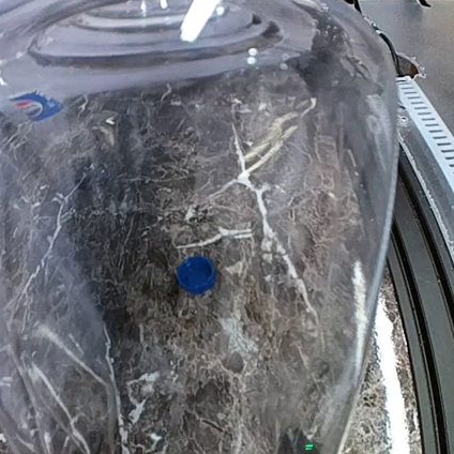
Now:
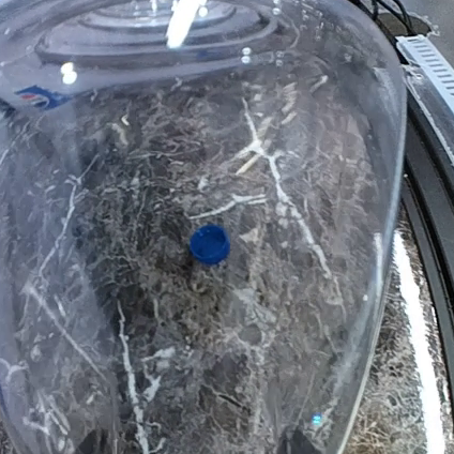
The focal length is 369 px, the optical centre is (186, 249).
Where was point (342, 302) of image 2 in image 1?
[321, 335]
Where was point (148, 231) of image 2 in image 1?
[135, 257]
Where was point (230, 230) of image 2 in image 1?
[216, 262]
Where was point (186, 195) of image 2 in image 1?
[174, 225]
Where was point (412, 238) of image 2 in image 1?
[389, 277]
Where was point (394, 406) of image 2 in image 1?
[367, 433]
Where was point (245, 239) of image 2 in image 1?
[230, 271]
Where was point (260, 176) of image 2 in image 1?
[247, 210]
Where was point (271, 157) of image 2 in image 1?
[258, 191]
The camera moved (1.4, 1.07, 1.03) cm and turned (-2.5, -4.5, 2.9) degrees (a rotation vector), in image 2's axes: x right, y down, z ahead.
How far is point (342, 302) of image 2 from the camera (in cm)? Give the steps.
In image 1: (321, 335)
Lens distortion: too large to triangulate
Estimated depth ≈ 24.2 cm
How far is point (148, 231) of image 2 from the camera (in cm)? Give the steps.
In image 1: (135, 257)
Lens distortion: small
With the camera's turn undone = (135, 257) rotated by (2.5, 4.5, -2.9) degrees = (164, 243)
Shift in x = 164 − 148 = 16 px
Pixels from centre = 164 − 186 = -22 px
Depth = (focal length × move right − pixels from centre × move ahead) / shift = (369 × 1.4 − (-22) × 1.03) / 16 = (516.6 − (-22.66)) / 16 = 539.26 / 16 = 33.7 cm
